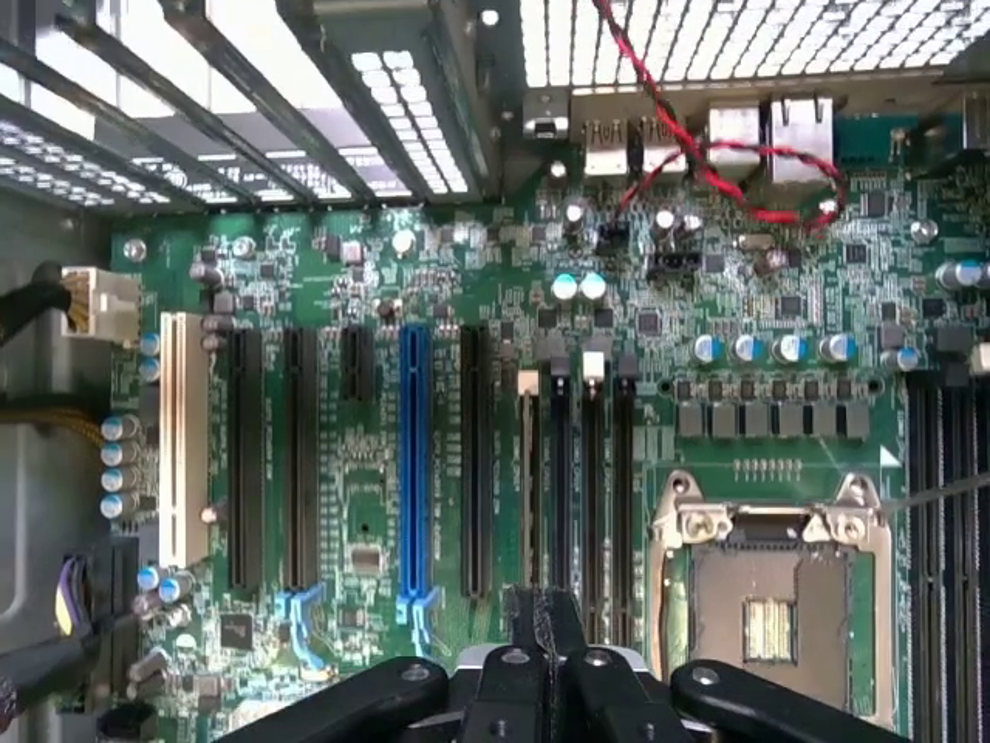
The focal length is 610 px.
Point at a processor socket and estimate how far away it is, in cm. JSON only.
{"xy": [771, 610], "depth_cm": 19.7}
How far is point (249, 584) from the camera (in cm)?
20.7
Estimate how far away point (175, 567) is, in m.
0.218
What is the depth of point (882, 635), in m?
0.194
